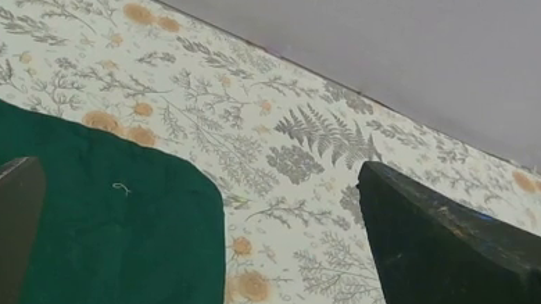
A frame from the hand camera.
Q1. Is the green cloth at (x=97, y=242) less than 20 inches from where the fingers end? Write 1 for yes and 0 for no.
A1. 1

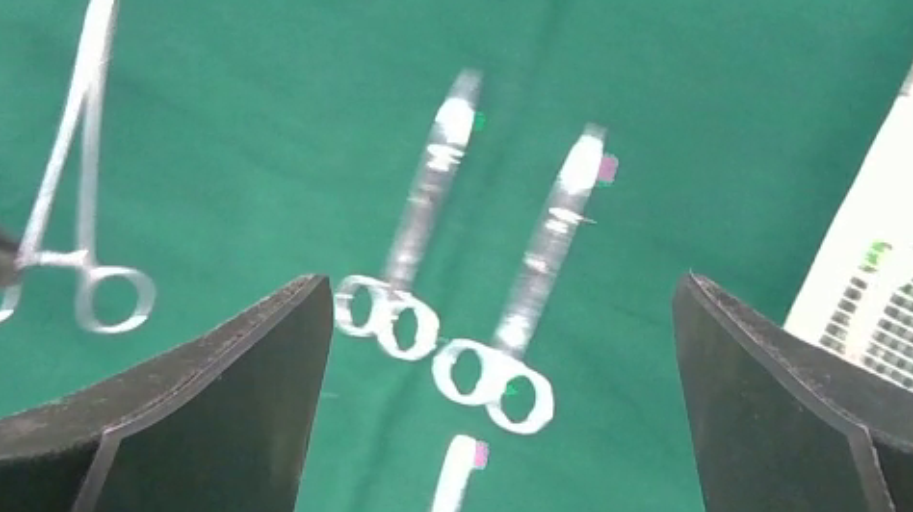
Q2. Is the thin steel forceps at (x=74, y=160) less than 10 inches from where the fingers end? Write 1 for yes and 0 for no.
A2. 0

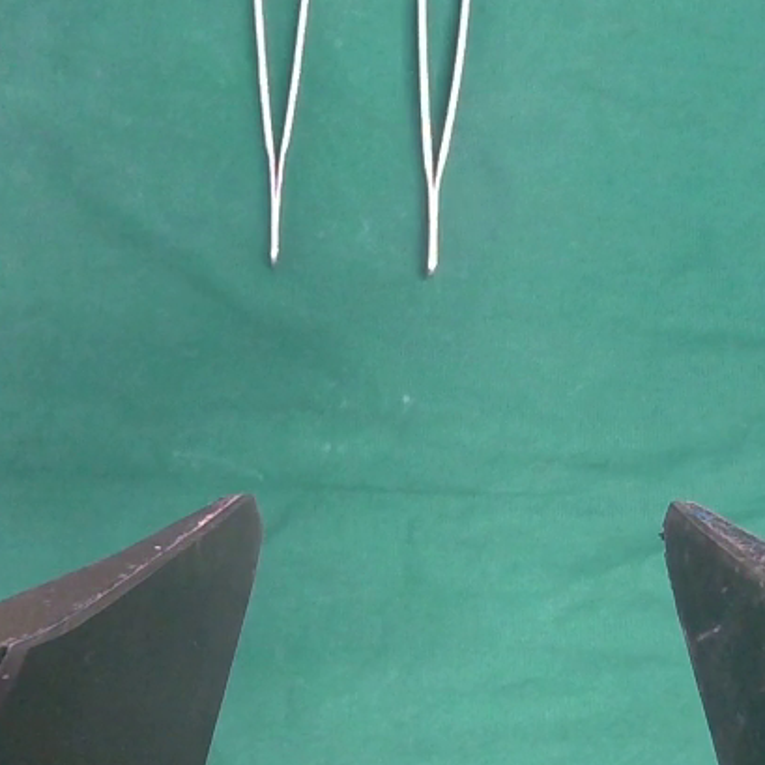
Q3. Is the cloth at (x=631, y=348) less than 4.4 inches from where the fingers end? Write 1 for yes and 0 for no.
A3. 0

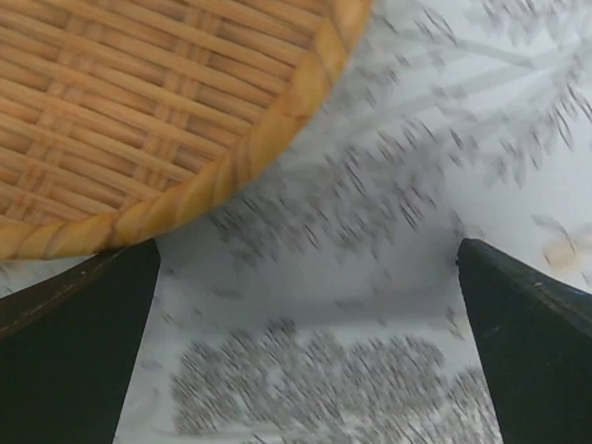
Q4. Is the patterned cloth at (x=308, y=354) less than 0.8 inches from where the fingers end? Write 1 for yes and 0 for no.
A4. 0

